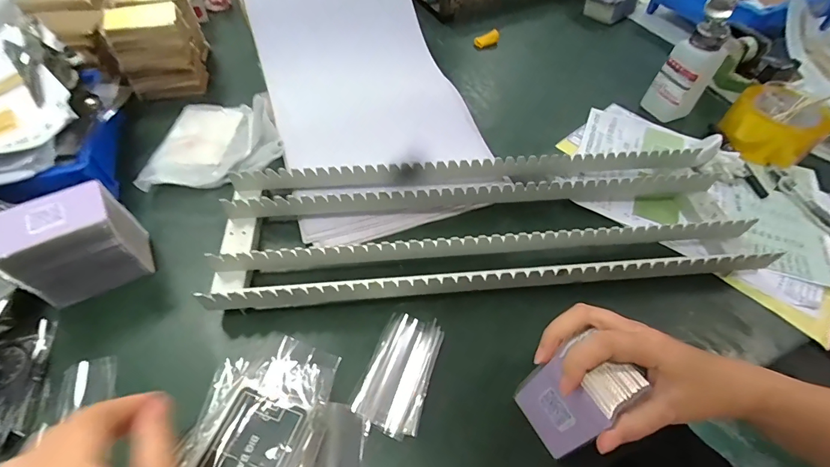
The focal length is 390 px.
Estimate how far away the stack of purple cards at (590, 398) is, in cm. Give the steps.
Edge pixels: (547, 450), (643, 371)
Real size ~ 9.7 cm
Apparent size = sqrt((643 - 547)**2 + (450 - 371)**2) = 124 px
Distance from the camera = focal length * real size / apparent size = 390 * 9.7 / 124 = 30.5 cm
